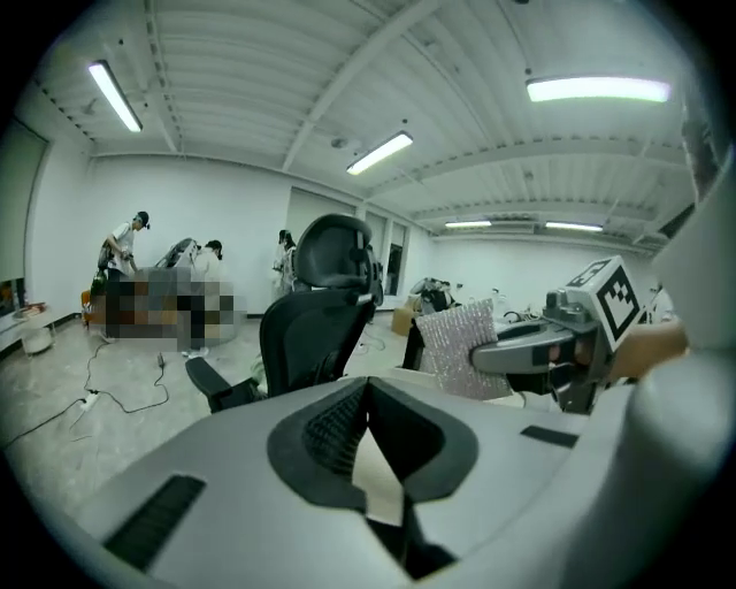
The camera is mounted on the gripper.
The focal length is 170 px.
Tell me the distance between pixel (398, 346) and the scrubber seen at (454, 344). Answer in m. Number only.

2.65

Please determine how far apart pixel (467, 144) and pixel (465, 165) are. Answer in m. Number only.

0.31

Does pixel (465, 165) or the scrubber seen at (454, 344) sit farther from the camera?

pixel (465, 165)

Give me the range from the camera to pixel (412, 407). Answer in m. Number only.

0.07

